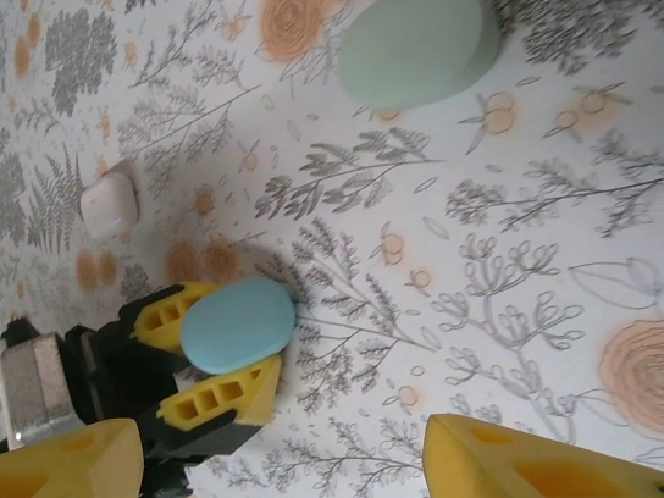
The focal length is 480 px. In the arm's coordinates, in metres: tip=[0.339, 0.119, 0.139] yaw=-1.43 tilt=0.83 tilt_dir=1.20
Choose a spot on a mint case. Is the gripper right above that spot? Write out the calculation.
Mint case: pixel (420, 40)
Spot straight below the gripper: (504, 328)
Gap right in the image: about -0.020 m
Gap up in the image: about 0.107 m
Image right, in the arm's axes = (cos(yaw), sin(yaw)) = (cos(-1.43), sin(-1.43)) = (0.140, -0.990)
Image up, in the arm's axes = (-sin(yaw), cos(yaw)) = (0.990, 0.140)
Move = gap right * image right + gap up * image up = -0.020 * (0.140, -0.990) + 0.107 * (0.990, 0.140) = (0.103, 0.035) m
Goal = tip + move = (0.339, 0.119) + (0.103, 0.035) = (0.442, 0.154) m
Length of the move = sqrt(0.103^2 + 0.035^2) = 0.109 m
Lined up (within 0.02 m)? 0.109 >= 0.02, so no
